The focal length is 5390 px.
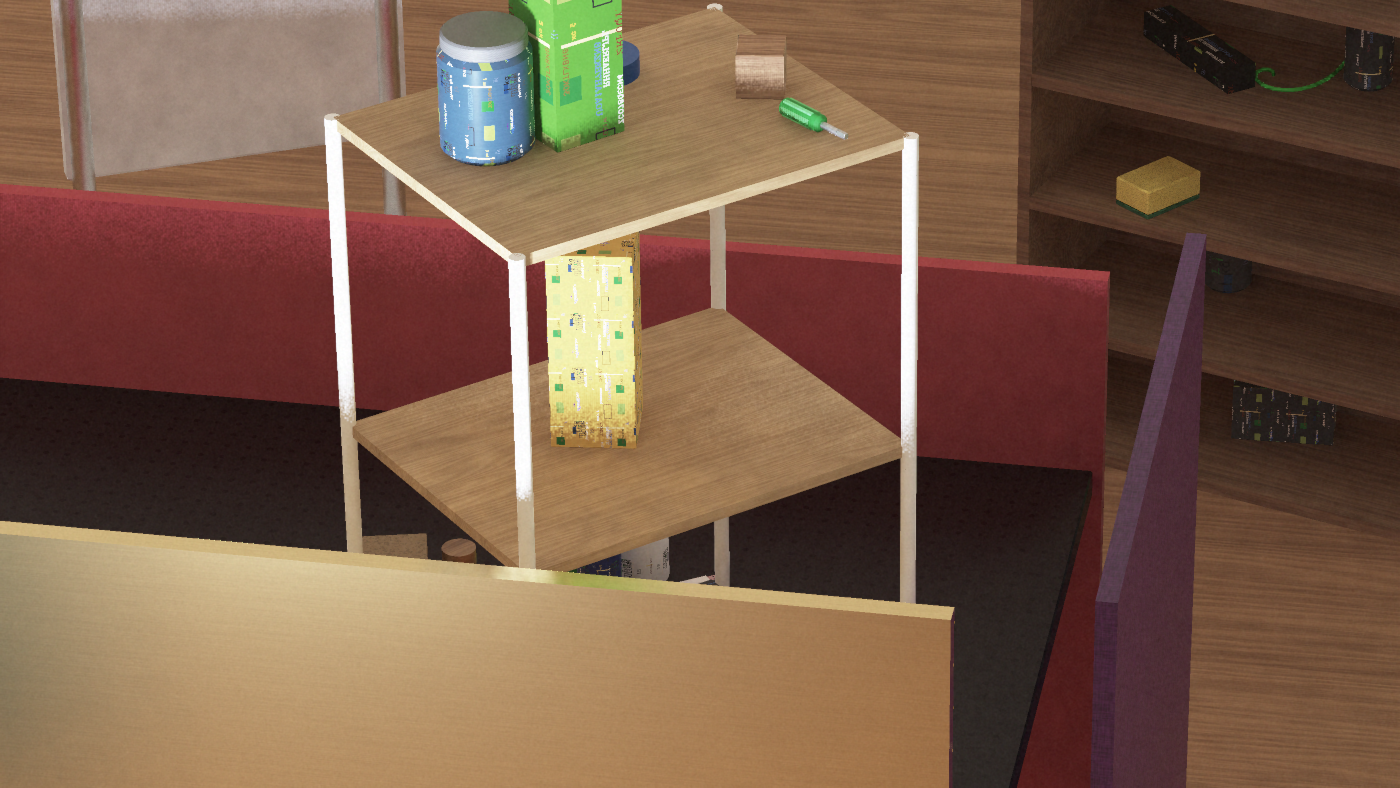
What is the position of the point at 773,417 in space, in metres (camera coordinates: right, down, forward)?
(0.067, 0.021, 4.930)

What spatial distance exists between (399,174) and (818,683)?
62.7 cm

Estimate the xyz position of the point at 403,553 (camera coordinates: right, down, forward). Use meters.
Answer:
(-0.285, 0.153, 5.189)

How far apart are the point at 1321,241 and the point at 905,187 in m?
2.08

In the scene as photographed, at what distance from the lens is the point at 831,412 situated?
194.34 inches

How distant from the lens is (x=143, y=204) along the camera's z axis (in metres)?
5.54

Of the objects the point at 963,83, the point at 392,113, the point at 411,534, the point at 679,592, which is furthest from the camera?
the point at 963,83

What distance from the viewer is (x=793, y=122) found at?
4.75 metres

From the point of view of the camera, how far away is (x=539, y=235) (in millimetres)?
4576

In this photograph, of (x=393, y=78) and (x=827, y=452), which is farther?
(x=393, y=78)

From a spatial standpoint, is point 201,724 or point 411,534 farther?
point 411,534

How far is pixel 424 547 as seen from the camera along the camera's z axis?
519.8 centimetres

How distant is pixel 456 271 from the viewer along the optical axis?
550.8cm

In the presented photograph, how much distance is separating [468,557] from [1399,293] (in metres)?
1.82

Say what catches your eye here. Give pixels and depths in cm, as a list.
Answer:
- jar (485, 88): 464.5 cm
- cube (761, 67): 478.0 cm

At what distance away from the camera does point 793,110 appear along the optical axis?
474.5 cm

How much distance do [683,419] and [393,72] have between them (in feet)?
5.50

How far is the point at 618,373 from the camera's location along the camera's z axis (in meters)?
4.84
